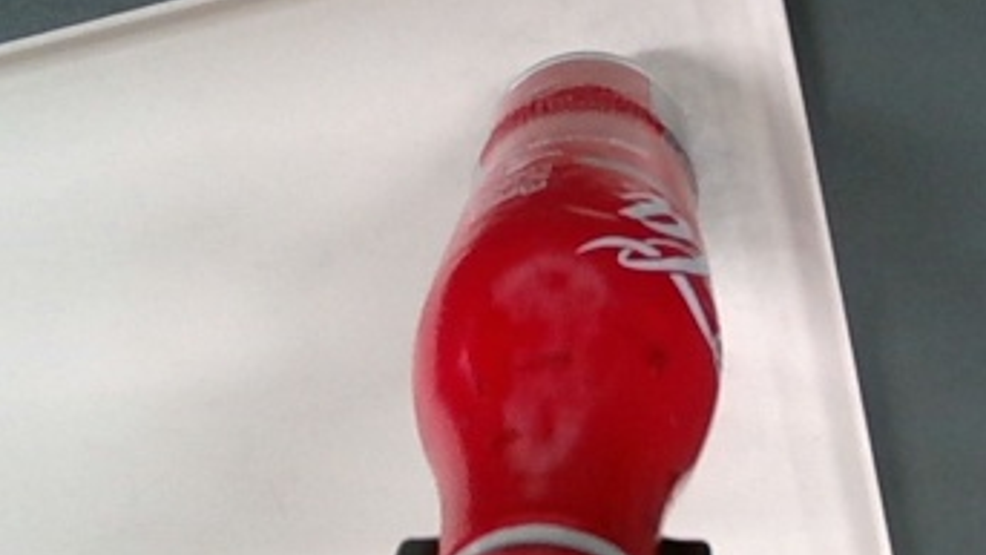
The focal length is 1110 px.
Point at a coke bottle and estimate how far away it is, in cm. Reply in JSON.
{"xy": [564, 363], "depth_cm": 14.9}
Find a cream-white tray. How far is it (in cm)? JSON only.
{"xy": [104, 309], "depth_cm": 33.4}
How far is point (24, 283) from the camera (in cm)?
33.4
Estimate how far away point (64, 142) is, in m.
0.323
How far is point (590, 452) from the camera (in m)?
0.140
